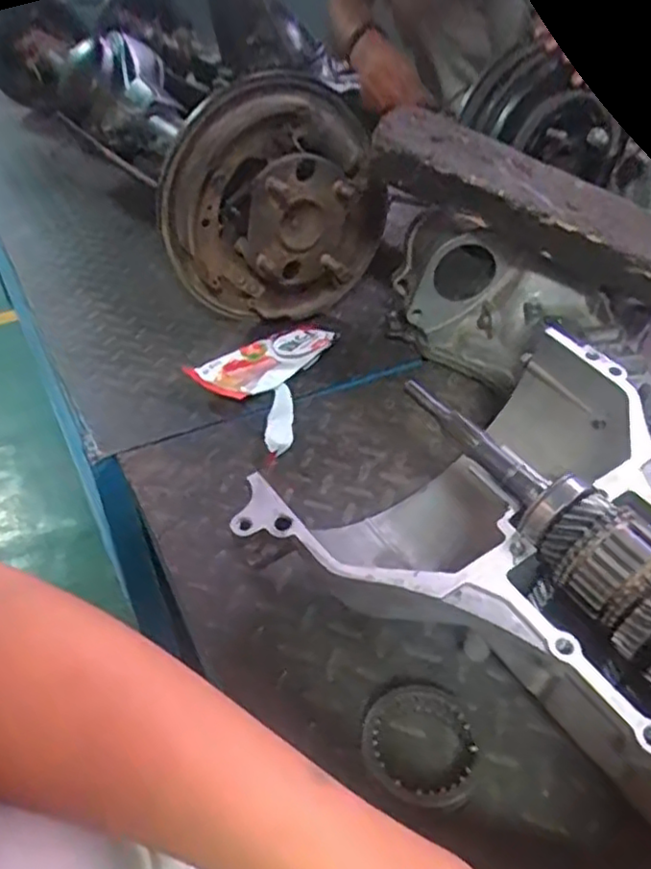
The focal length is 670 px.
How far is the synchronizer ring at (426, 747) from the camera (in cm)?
39.7
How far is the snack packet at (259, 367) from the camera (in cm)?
72.8
